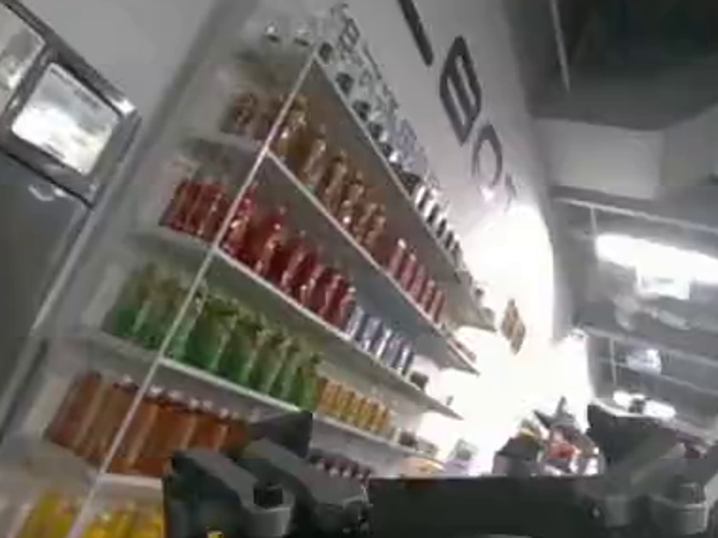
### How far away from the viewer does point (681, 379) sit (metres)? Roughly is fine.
about 7.4 metres

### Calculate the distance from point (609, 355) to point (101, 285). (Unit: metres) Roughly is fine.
about 7.3 metres

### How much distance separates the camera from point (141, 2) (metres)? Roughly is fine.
about 1.8 metres

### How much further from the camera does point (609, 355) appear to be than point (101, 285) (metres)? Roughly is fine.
about 6.0 metres

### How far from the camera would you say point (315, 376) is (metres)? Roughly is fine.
about 2.5 metres

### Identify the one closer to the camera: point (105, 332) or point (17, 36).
point (17, 36)

